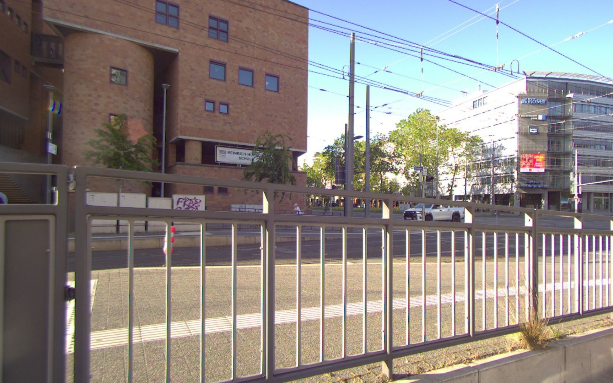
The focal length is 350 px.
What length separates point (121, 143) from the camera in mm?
21457

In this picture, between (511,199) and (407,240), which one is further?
(511,199)

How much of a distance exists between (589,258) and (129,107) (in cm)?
2933

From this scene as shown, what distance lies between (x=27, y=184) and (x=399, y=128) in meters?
61.3

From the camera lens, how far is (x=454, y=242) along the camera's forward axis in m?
12.1

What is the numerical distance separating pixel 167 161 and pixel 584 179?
2891 inches

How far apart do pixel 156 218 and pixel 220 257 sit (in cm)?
576

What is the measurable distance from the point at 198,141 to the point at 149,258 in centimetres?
2258

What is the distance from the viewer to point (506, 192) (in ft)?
228

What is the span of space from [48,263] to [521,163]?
2853 inches

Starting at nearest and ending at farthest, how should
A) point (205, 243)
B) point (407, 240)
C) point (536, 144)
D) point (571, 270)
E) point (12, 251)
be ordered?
point (571, 270)
point (12, 251)
point (205, 243)
point (407, 240)
point (536, 144)

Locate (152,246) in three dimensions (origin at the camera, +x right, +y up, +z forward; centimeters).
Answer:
(-446, -153, 1033)

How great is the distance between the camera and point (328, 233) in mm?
13967

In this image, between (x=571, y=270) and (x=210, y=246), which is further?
(x=210, y=246)

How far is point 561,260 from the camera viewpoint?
7.90 meters

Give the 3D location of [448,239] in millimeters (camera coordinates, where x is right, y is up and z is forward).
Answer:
(5393, -1763, 13018)

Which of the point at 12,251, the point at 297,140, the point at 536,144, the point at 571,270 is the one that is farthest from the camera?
the point at 536,144

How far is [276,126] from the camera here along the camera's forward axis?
3316cm

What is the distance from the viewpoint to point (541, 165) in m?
63.3

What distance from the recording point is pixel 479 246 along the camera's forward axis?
37.2ft

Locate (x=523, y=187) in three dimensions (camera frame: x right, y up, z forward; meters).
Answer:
(41.10, 0.82, 64.70)

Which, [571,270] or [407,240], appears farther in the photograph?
[407,240]

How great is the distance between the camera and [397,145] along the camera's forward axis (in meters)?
61.4
